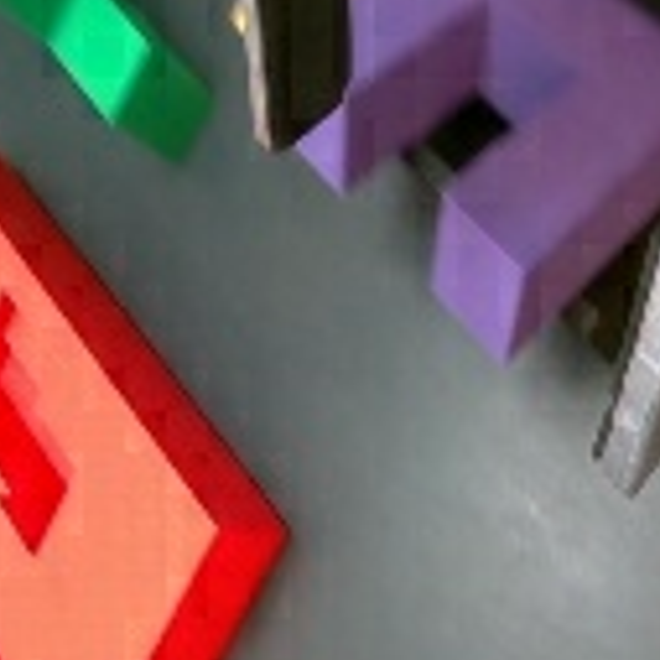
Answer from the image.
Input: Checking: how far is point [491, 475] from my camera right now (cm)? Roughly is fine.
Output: 30 cm
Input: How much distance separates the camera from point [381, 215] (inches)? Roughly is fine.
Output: 13 in
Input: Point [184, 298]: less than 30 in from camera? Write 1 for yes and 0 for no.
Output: 1
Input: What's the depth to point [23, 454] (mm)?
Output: 385 mm
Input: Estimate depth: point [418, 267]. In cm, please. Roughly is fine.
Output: 33 cm
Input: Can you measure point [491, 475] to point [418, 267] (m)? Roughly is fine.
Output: 0.07 m
